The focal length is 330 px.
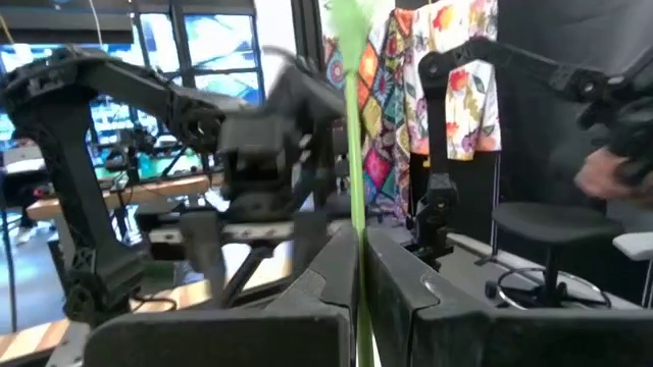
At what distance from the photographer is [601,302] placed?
1529 millimetres

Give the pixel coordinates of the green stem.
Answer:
(356, 220)

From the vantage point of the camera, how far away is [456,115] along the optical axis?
7.192 ft

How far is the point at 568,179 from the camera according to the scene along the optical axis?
5.283 feet

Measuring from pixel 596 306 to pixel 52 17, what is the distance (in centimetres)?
494.0

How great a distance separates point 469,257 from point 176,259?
232.9cm

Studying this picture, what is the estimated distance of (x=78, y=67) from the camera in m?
0.368

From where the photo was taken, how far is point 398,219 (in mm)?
2918

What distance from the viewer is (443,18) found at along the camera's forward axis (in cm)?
211.4

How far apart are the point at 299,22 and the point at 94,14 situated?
4096 millimetres

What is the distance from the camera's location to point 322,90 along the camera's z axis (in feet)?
1.015

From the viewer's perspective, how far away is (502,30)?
186.3 centimetres

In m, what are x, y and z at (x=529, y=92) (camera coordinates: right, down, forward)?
(1.073, -0.509, 1.765)

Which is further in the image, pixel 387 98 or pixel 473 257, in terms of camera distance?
pixel 387 98

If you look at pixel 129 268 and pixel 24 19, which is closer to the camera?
pixel 129 268

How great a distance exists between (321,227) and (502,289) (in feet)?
5.493

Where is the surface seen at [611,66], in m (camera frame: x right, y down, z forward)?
(1.235, -0.526, 1.433)

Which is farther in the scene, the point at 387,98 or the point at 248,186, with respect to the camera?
the point at 387,98
